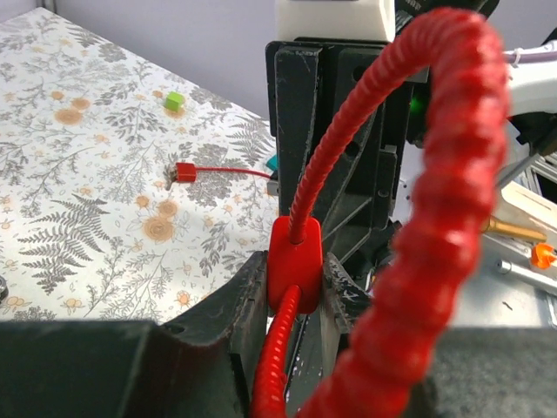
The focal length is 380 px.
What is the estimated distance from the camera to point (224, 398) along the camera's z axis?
63 millimetres

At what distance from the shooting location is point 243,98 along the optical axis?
2.788 ft

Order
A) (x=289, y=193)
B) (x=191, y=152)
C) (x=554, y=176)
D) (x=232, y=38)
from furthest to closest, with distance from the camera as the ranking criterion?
(x=554, y=176) > (x=232, y=38) > (x=191, y=152) > (x=289, y=193)

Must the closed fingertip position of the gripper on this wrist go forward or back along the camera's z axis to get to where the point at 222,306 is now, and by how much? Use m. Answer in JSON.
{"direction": "back", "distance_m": 0.059}

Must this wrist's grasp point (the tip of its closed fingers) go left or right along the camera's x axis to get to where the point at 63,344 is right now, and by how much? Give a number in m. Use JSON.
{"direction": "left", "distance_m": 0.025}

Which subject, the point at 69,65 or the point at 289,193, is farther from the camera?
the point at 69,65

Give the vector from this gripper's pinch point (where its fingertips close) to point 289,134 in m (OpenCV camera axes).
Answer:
(-0.001, -0.056, 0.031)

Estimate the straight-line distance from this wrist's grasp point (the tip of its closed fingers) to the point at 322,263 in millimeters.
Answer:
21

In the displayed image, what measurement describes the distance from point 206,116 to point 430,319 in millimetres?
774

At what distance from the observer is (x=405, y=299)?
0.136ft

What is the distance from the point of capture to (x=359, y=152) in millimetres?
172

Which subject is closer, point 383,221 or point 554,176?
point 383,221

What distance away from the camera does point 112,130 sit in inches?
26.15

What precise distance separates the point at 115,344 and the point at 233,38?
819 mm

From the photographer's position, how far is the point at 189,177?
639 mm

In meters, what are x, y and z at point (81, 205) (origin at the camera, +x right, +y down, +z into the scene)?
(-0.285, -0.004, 0.555)

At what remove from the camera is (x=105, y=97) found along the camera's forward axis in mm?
705

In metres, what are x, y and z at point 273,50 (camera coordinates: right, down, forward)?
(-0.002, -0.077, 0.182)

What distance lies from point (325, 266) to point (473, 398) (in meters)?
0.096

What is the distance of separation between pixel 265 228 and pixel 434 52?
0.592 m

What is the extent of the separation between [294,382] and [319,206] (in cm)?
39.5

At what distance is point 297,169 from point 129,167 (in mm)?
515

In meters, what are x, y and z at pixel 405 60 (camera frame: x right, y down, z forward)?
(0.021, -0.024, 0.060)

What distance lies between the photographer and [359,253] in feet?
1.830

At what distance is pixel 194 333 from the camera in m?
0.071

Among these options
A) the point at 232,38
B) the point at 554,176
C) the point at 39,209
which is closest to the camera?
the point at 39,209
